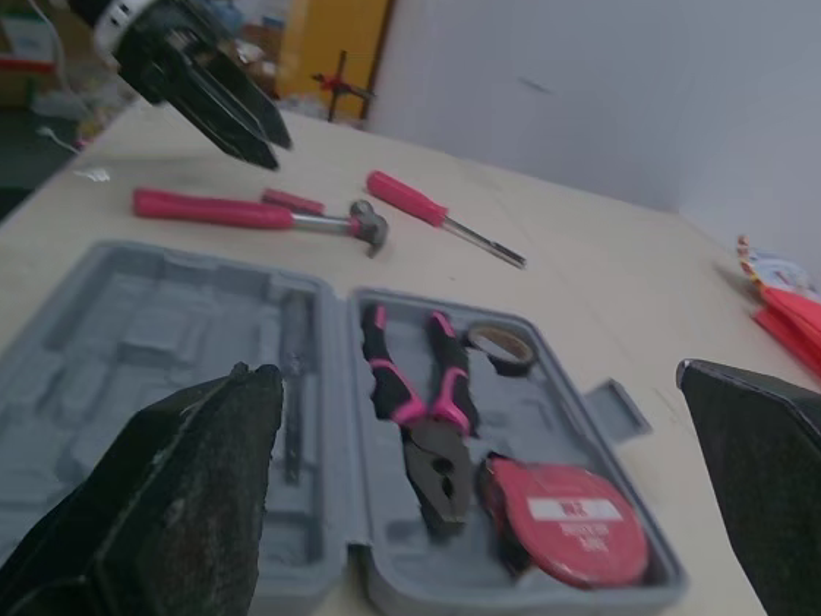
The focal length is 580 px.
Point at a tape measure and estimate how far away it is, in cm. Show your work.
Position in the image: (564, 521)
Opposite edges: (489, 512), (645, 539)
Size in the image = √((645 − 489)² + (539 − 512)²) = 158 px
Physical size ≈ 6.8 cm
Distance = focal length × physical size / size in the image = 580 × 6.8 / 158 = 25.0 cm
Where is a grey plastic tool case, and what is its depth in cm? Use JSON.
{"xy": [147, 321], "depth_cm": 27.2}
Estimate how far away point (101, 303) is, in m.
0.27
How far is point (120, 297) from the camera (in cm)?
28.0
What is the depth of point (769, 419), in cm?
7.4
